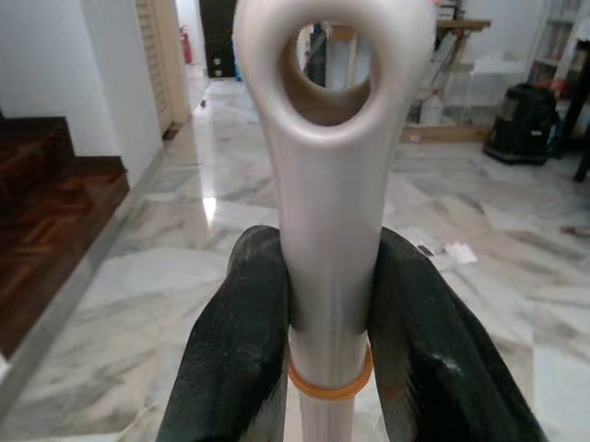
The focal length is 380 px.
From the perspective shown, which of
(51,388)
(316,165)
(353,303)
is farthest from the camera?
(51,388)

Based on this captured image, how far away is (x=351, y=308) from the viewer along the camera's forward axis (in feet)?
0.27

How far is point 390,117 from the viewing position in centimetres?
6.1

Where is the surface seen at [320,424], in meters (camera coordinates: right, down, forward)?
(0.007, 0.067, 0.122)

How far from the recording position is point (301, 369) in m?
0.10

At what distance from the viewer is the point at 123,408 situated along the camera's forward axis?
0.85 meters

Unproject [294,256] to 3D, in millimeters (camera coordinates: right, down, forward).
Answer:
(-1, 7, 76)

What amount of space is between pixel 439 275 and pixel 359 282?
16 mm

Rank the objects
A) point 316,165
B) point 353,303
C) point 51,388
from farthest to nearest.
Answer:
1. point 51,388
2. point 353,303
3. point 316,165

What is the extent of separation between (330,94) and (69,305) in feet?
4.10

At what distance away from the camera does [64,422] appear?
2.723 ft

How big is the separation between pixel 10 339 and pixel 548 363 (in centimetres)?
130.1

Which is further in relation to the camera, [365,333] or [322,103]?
[365,333]

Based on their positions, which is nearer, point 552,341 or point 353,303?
point 353,303

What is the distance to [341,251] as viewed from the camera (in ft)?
0.24

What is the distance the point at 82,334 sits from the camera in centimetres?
102.3

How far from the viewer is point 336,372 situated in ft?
0.32

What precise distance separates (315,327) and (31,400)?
3.530ft

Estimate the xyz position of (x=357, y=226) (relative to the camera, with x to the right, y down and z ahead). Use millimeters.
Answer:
(11, 1, 69)

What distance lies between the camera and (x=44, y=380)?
0.91 metres

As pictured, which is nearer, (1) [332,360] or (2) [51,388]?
(1) [332,360]

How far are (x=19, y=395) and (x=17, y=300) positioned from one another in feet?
0.72
